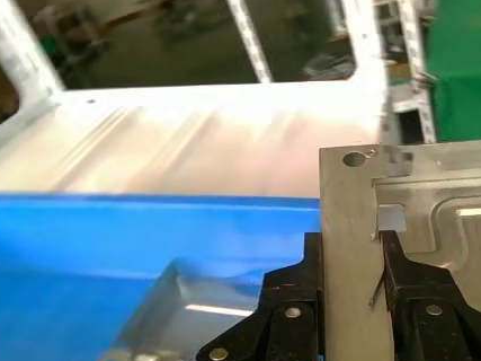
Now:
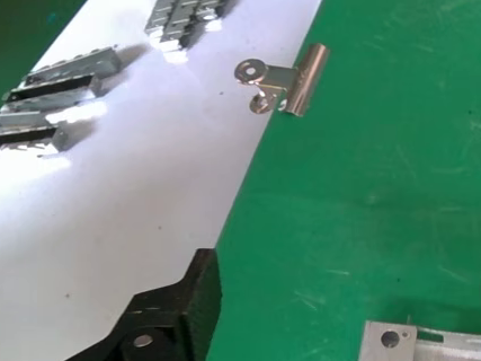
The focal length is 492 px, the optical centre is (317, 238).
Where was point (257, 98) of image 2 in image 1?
out of view
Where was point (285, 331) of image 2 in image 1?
out of view
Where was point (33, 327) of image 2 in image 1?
out of view
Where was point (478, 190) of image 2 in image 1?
out of view
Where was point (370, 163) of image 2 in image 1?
out of view
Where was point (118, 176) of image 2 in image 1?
out of view
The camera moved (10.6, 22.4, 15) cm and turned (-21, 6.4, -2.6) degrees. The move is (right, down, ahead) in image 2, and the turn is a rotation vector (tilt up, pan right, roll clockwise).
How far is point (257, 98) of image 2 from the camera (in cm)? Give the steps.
Same point in image 1: out of view, so can't triangulate
Depth ≈ 41.7 cm
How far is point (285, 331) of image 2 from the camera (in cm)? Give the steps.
Same point in image 1: out of view, so can't triangulate
Depth ≈ 26.5 cm
